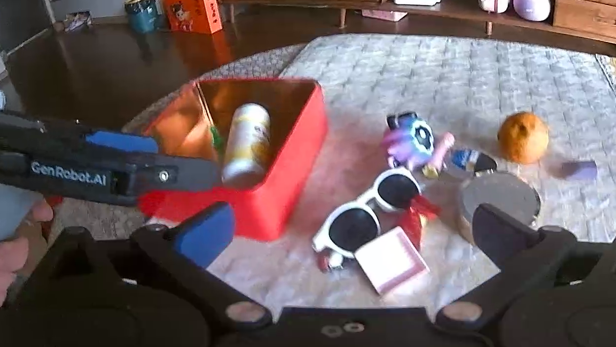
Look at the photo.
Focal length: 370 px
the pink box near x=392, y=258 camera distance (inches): 11
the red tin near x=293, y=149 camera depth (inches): 13
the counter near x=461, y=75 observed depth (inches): 20
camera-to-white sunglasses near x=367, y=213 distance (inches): 12
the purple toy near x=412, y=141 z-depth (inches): 13
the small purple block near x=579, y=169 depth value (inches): 12
